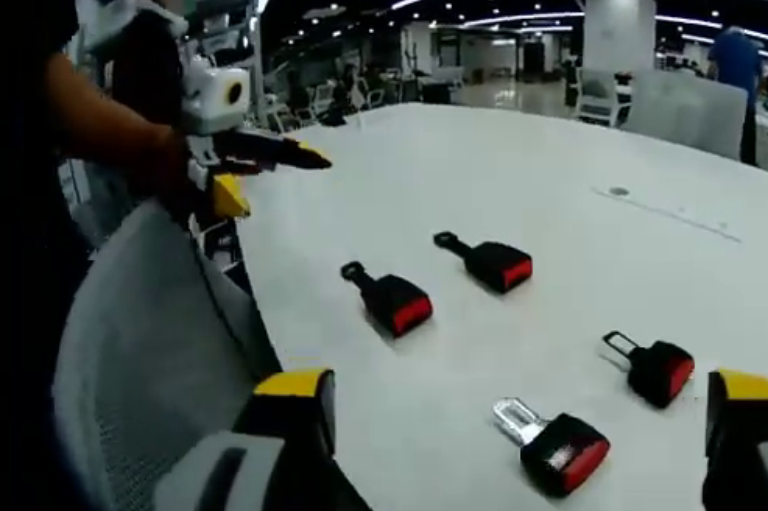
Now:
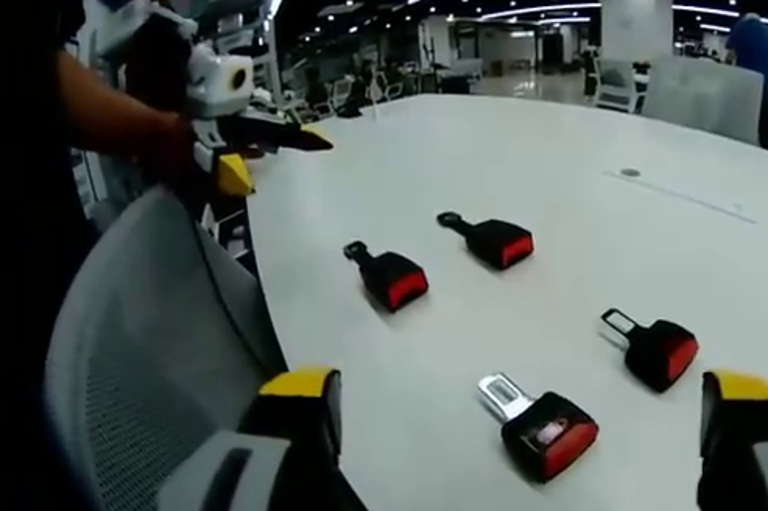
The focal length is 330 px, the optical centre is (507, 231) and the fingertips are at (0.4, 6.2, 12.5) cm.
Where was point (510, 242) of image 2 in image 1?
[510, 265]
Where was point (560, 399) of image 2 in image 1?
[573, 420]
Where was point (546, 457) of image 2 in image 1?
[564, 475]
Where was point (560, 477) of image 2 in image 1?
[576, 492]
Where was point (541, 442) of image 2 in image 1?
[559, 462]
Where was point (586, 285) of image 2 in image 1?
[585, 306]
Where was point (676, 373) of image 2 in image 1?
[676, 390]
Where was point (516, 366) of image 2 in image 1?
[525, 390]
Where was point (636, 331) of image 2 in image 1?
[637, 352]
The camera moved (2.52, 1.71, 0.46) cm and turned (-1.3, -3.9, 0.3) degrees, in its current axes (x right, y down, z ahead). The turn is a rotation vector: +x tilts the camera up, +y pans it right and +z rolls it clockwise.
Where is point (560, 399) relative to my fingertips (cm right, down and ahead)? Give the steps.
Same point in image 1: (573, 420)
Lens distortion: too large to triangulate
Estimated depth ≈ 19.0 cm
Right of the camera ≈ 3.4 cm
Down from the camera ≈ 10.8 cm
From the fingertips = (right, down, depth) - fingertips = (3.4, 10.8, 19.0) - (0.4, 6.2, 12.5) = (3.0, 4.6, 6.5) cm
Would the fingertips close on that exact spot? no
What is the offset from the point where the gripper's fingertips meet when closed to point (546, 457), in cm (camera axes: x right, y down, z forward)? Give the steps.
Same point in image 1: (564, 475)
Lens distortion: too large to triangulate
Estimated depth ≈ 15.5 cm
Right of the camera ≈ 2.2 cm
Down from the camera ≈ 12.9 cm
From the fingertips = (right, down, depth) - fingertips = (2.2, 12.9, 15.5) - (0.4, 6.2, 12.5) = (1.8, 6.7, 3.0) cm
Would the fingertips close on that exact spot? no
